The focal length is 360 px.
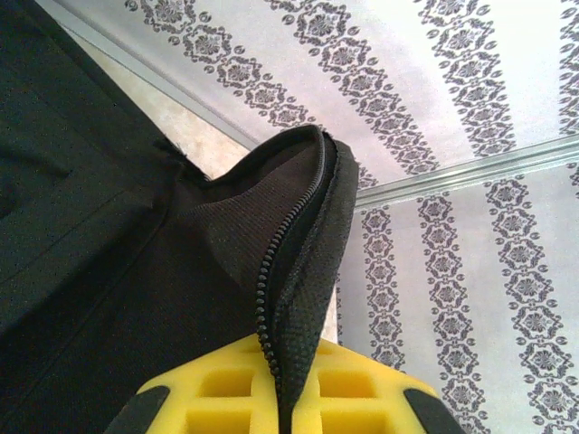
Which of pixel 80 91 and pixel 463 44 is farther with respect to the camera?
pixel 463 44

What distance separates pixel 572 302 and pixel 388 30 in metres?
0.525

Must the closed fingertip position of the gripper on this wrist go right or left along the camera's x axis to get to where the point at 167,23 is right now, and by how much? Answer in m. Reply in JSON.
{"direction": "left", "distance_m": 0.138}

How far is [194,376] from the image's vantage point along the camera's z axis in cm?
6.8

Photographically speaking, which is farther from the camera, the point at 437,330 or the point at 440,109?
the point at 437,330

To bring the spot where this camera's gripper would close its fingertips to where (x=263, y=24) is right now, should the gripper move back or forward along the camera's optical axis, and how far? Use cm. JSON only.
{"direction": "forward", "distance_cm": 32.9}

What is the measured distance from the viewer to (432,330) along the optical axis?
0.690 meters

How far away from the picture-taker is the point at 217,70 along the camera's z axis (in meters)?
0.491

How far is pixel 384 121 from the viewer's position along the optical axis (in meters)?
0.599

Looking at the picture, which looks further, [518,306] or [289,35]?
[518,306]

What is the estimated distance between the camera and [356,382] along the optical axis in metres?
0.071

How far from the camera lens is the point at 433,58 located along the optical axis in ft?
1.537

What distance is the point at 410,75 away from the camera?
0.499 metres

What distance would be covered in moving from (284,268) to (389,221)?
0.764 metres

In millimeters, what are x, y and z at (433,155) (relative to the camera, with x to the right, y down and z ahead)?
(295, -126, 696)

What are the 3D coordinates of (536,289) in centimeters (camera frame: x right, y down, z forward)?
(43.9, 12.1, 61.0)

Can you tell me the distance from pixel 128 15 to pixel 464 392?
0.774m

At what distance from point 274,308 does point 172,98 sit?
47.3 centimetres

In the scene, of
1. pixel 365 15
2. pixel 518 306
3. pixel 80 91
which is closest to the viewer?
pixel 80 91

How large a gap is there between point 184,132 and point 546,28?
18.52 inches

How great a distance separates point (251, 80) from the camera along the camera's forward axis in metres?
0.509

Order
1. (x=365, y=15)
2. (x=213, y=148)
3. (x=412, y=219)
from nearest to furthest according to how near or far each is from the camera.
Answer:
(x=365, y=15)
(x=213, y=148)
(x=412, y=219)

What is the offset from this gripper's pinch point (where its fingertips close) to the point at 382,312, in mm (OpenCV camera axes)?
(210, 163, 665)

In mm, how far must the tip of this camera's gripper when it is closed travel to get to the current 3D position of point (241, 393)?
23

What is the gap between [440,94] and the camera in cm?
53.4

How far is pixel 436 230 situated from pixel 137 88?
61.4 cm

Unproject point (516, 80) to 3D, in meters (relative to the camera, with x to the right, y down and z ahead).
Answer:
(0.333, -0.199, 0.504)
